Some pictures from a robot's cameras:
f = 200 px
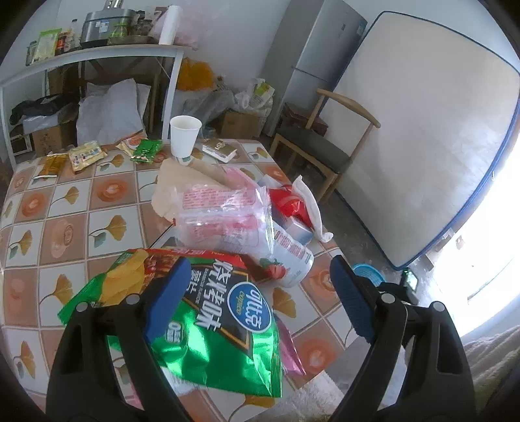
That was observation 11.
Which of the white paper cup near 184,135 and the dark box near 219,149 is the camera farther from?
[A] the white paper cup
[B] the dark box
[B]
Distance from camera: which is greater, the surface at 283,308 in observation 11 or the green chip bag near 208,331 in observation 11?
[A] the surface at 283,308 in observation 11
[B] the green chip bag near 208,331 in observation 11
[A]
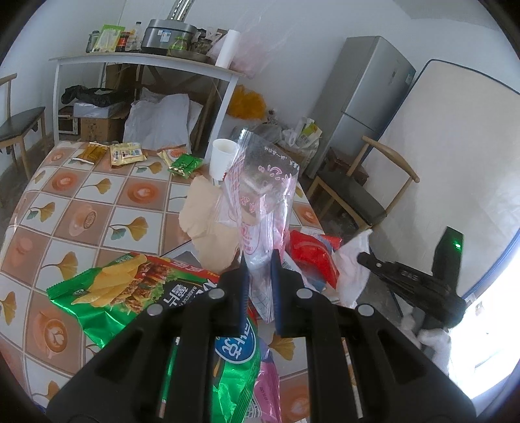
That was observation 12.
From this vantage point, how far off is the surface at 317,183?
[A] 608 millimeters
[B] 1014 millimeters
[B]
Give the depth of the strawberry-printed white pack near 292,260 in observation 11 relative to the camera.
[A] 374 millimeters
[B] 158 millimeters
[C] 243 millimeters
[C]
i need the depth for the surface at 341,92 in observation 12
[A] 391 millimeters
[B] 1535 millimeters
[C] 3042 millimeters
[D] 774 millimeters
[B]
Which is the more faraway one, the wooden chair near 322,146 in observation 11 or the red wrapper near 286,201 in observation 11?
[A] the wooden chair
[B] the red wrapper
[A]
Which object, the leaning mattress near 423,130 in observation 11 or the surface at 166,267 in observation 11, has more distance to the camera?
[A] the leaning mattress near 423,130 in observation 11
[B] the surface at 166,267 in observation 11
[A]
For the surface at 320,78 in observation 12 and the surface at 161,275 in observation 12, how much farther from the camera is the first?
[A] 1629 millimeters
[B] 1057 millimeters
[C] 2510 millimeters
[A]
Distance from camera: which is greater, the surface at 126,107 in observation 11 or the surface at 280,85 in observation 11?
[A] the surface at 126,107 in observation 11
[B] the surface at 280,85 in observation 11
[B]
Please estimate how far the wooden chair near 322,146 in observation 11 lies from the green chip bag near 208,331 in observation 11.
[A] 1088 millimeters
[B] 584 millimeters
[A]
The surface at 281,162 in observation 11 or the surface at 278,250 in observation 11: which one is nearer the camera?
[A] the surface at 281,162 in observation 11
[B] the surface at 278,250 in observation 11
[B]
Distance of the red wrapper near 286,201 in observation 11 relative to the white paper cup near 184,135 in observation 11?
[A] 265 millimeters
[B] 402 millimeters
[A]
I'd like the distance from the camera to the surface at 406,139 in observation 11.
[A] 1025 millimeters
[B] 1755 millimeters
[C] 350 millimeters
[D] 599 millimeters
[A]
